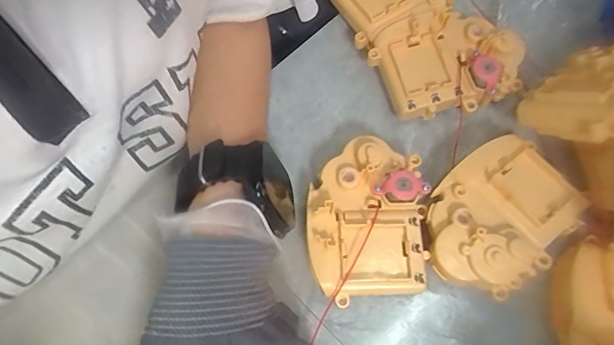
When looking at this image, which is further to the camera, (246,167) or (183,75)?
(183,75)

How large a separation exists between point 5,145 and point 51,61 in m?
0.041

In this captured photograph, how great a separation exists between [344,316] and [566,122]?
6.92 inches

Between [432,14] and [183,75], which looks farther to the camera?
[432,14]

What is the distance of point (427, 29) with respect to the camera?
31.4cm

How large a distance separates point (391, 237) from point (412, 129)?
0.093 meters

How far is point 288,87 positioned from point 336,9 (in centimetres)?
7.3

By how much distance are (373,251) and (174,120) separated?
0.138 meters

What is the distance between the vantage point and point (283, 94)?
0.333 meters

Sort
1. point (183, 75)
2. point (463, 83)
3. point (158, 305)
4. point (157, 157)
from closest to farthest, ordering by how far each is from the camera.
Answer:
1. point (158, 305)
2. point (183, 75)
3. point (157, 157)
4. point (463, 83)

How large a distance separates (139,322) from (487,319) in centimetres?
21.3

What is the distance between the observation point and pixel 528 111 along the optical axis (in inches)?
11.12

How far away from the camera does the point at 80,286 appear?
11.48 inches

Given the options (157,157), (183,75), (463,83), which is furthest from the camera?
(463,83)

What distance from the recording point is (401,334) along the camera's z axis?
0.274m

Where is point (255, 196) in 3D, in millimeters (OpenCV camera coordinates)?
(-25, 12, 221)

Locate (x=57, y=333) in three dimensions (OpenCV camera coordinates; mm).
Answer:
(-155, 100, 283)

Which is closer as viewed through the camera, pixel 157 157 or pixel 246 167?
pixel 246 167

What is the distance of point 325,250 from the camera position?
10.34 inches

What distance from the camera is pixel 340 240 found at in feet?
0.863

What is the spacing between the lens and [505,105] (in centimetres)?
31.8

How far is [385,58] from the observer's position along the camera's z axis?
311 mm

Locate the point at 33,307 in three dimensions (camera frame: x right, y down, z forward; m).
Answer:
(-0.174, 0.085, 0.288)
